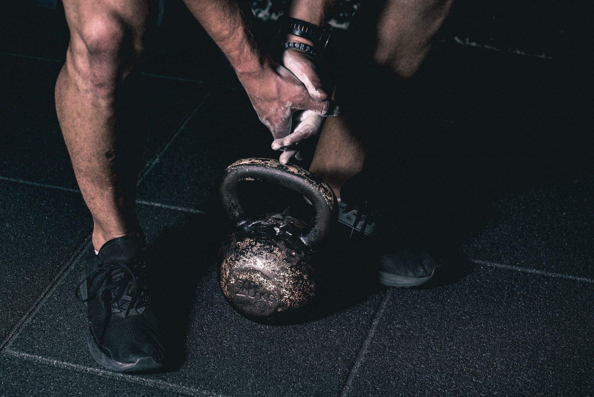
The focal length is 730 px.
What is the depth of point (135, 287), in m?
1.189
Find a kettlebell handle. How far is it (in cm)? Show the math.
Pixel: (284, 181)
Endpoints: (225, 171), (337, 211)
Size in the image = √((337 − 225)² + (211 − 171)²) = 119 px
Physical size ≈ 17.8 cm
Distance = focal length × physical size ÷ size in the image = 730 × 17.8 ÷ 119 = 109.2 cm
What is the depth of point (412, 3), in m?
1.226
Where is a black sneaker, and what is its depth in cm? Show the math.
Pixel: (375, 237)
Endpoints: (297, 200), (427, 280)
Size in the image = √((427 − 297)² + (280 − 200)²) = 153 px
Physical size ≈ 28.1 cm
Distance = focal length × physical size ÷ size in the image = 730 × 28.1 ÷ 153 = 134.1 cm
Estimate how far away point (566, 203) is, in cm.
158.3
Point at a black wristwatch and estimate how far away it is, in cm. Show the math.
Pixel: (305, 31)
Endpoints: (276, 21), (329, 38)
Size in the image = √((329 − 276)² + (38 − 21)²) = 56 px
Physical size ≈ 8.7 cm
Distance = focal length × physical size ÷ size in the image = 730 × 8.7 ÷ 56 = 113.4 cm
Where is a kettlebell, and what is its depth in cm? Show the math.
Pixel: (272, 242)
Endpoints: (263, 321), (281, 164)
Size in the image = √((281 − 263)² + (321 − 164)²) = 158 px
Physical size ≈ 24.4 cm
Distance = focal length × physical size ÷ size in the image = 730 × 24.4 ÷ 158 = 112.7 cm
